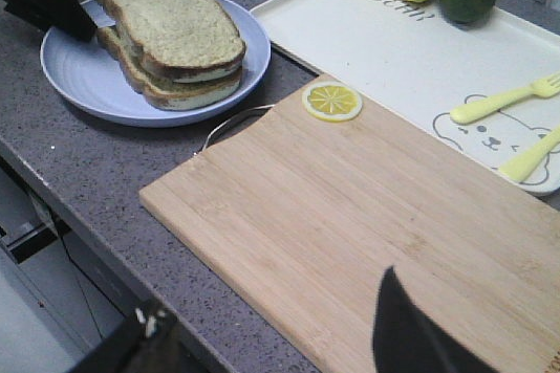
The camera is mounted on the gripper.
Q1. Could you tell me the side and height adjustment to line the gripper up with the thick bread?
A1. Left: 9.7 cm / up: 5.2 cm.

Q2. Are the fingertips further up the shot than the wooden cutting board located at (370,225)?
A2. No.

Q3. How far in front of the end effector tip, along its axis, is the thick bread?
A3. 43.1 cm.

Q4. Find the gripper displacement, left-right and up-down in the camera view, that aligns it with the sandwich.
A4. Left: 8.7 cm / up: 2.4 cm.

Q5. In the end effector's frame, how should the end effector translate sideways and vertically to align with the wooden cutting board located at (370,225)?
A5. Right: 8.0 cm / down: 9.6 cm.

